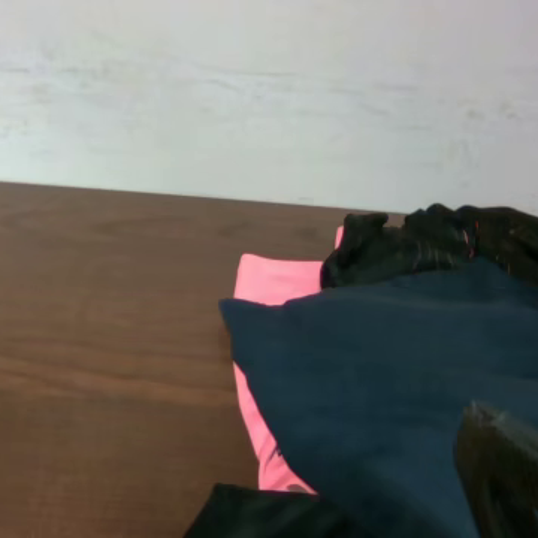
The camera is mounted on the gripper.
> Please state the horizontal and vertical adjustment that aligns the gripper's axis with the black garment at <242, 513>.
right by 0.014 metres, then down by 0.148 metres
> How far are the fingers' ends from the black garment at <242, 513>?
0.181 metres
